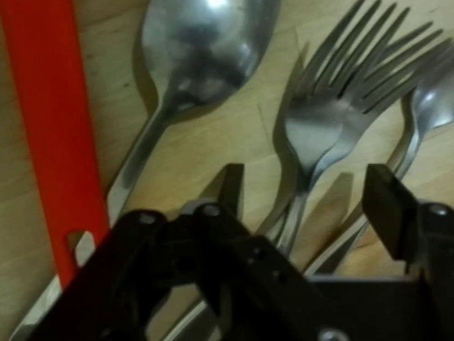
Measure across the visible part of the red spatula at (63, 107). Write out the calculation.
Physical size ≈ 2.0 cm
Opposite edges: (22, 116), (88, 103)
Apparent size = √((88 − 22)² + (116 − 103)²) = 67 px
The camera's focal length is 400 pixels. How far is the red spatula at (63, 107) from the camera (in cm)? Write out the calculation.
Distance = focal length × physical size / apparent size = 400 × 2.0 / 67 = 11.9 cm
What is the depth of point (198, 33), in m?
0.13
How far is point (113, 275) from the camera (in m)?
0.09
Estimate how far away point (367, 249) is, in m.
0.20
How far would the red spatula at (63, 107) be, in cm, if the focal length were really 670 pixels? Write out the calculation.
Distance = focal length × physical size / apparent size = 670 × 2.0 / 67 = 20.0 cm
